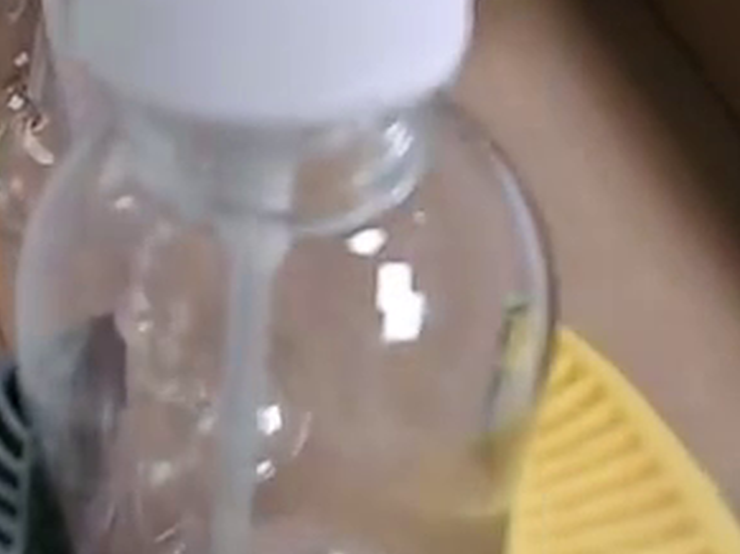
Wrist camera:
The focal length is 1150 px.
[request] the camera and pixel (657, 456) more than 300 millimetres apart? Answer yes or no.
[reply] No.
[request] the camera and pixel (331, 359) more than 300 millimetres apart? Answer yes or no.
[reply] No.
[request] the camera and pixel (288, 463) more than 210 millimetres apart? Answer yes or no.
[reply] No.
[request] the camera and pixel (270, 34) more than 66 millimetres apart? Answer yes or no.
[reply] Yes.
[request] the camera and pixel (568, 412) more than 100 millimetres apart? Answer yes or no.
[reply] Yes.
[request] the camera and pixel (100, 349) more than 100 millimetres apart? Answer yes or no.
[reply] Yes.
